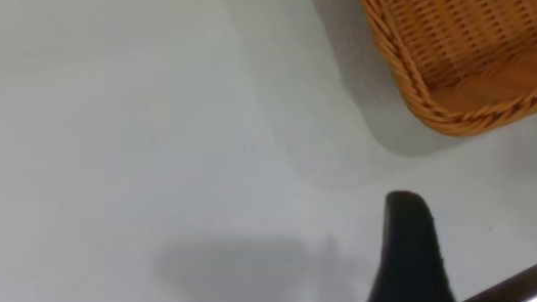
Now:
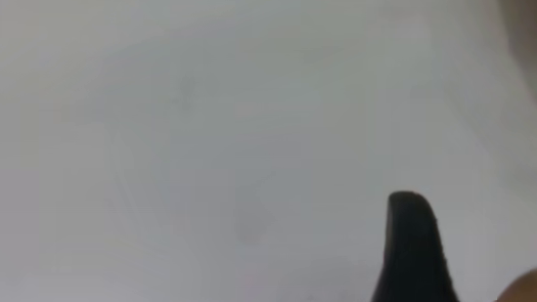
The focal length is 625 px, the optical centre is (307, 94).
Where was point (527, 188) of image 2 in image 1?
[378, 242]
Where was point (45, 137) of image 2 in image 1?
out of view
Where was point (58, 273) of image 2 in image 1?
out of view
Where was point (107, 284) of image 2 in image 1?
out of view
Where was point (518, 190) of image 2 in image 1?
[369, 247]
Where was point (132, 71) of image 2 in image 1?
out of view
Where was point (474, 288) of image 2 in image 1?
out of view
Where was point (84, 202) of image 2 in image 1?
out of view
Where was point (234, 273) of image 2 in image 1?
out of view
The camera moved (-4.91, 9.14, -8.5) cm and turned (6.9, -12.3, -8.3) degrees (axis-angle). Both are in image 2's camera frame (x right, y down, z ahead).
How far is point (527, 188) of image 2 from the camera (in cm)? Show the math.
Same point in image 1: (378, 242)
Lens distortion: small
Without the rotation = (378, 242) rotated by (-6.9, 12.3, 8.3) degrees = (494, 353)
Disparity in y = 353 − 188 = 165 px
Pixels from centre = 353 − 94 = 259 px
Depth = (focal length × move down − pixels from centre × move ahead) ÷ disparity = (625 × 9.14 − 259 × (-8.5)) ÷ 165 = (5712.5 − (-2201.5)) ÷ 165 = 7914 ÷ 165 = 48.0 cm
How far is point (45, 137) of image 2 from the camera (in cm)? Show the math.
Same point in image 1: out of view, so can't triangulate
Depth by eye ≈ 51.9 cm
